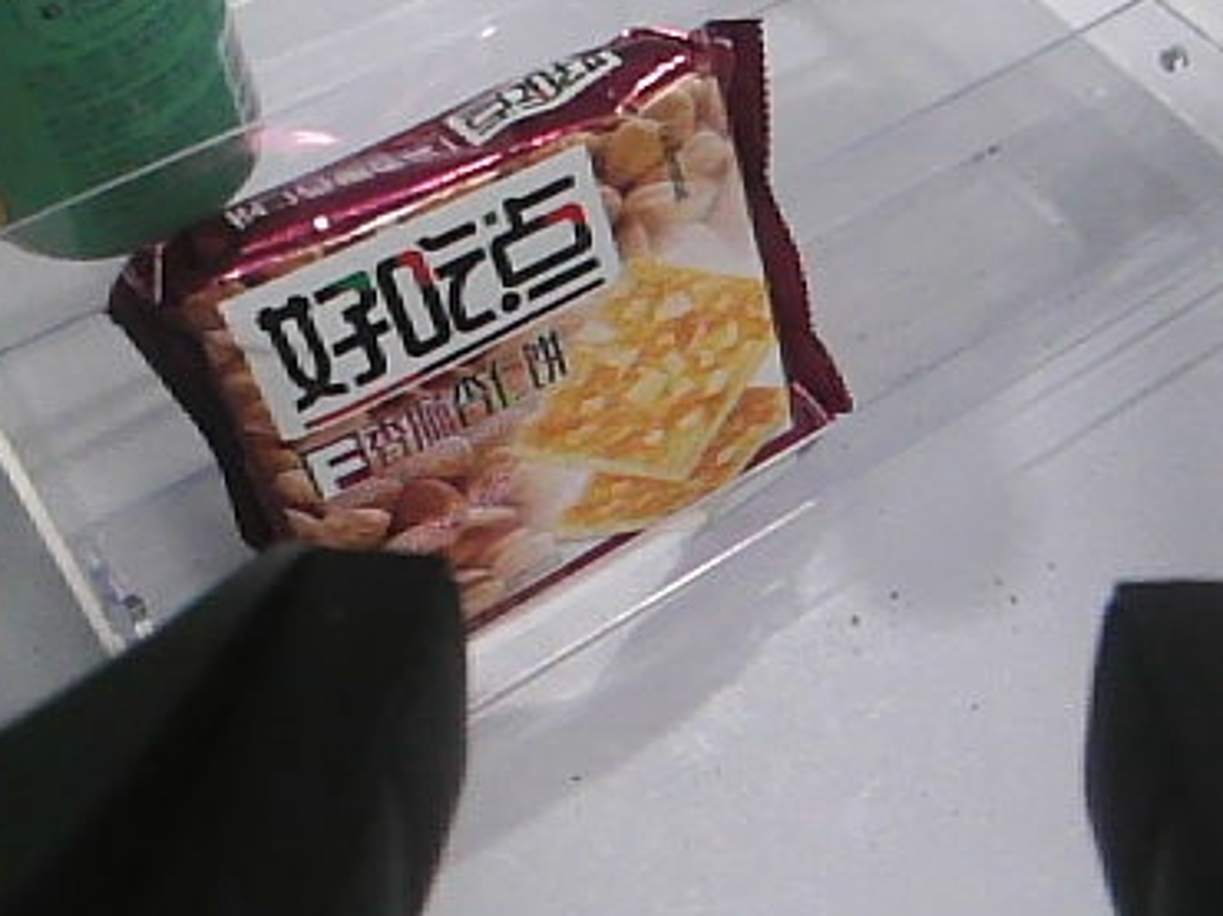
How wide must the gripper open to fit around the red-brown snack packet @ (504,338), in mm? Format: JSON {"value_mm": 136}
